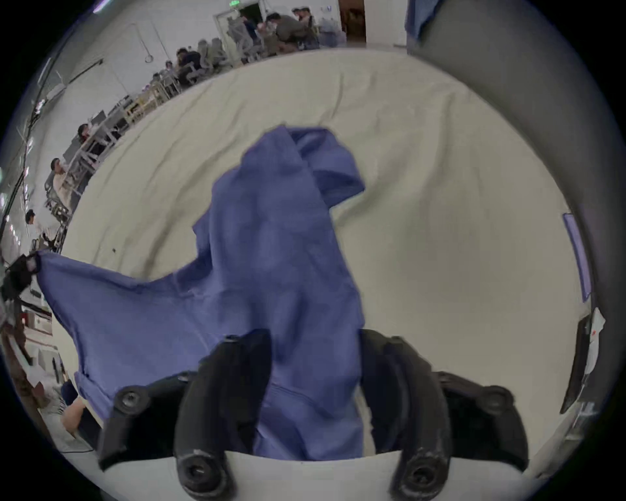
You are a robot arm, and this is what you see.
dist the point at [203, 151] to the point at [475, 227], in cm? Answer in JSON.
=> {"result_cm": 35.7}
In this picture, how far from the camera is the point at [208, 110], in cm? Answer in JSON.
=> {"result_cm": 28.9}
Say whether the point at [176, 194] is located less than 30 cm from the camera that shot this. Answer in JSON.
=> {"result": true}
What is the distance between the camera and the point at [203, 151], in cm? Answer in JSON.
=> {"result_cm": 21.4}
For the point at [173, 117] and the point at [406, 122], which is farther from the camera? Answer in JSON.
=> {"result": "point at [173, 117]"}
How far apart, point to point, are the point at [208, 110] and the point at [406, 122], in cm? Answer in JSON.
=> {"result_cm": 39.6}
